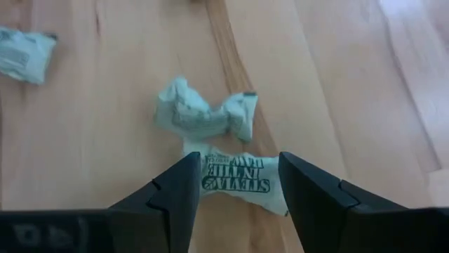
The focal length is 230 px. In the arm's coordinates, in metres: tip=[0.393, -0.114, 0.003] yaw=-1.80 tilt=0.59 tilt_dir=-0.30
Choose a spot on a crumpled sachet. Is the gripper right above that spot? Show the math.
Crumpled sachet: at (203, 112)
Spot straight below the gripper: (243, 165)
Error right in the image ≈ -0.019 m
Error up in the image ≈ 0.026 m
Image right, in the arm's axes = (cos(yaw), sin(yaw)) = (cos(-1.80), sin(-1.80)) = (-0.227, -0.974)
Image up, in the arm's axes = (-sin(yaw), cos(yaw)) = (0.974, -0.227)
Move = error right * image right + error up * image up = -0.019 * (-0.227, -0.974) + 0.026 * (0.974, -0.227) = (0.030, 0.013) m
New position = tip + move = (0.393, -0.114) + (0.030, 0.013) = (0.423, -0.101) m
Distance to move = sqrt(0.030^2 + 0.013^2) = 0.033 m
Lined up (within 0.02 m)? 0.033 >= 0.02, so no
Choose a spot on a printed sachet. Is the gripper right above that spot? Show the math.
Printed sachet: at (235, 180)
Spot straight below the gripper: (243, 165)
Error right in the image ≈ -0.004 m
Error up in the image ≈ -0.007 m
Image right, in the arm's axes = (cos(yaw), sin(yaw)) = (cos(-1.80), sin(-1.80)) = (-0.227, -0.974)
Image up, in the arm's axes = (-sin(yaw), cos(yaw)) = (0.974, -0.227)
Move = error right * image right + error up * image up = -0.004 * (-0.227, -0.974) + (-0.007) * (0.974, -0.227) = (-0.006, 0.005) m
New position = tip + move = (0.393, -0.114) + (-0.006, 0.005) = (0.387, -0.109) m
Distance to move = sqrt((-0.006)^2 + 0.005^2) = 0.008 m
Lined up (within 0.02 m)? 0.008 < 0.02, so yes
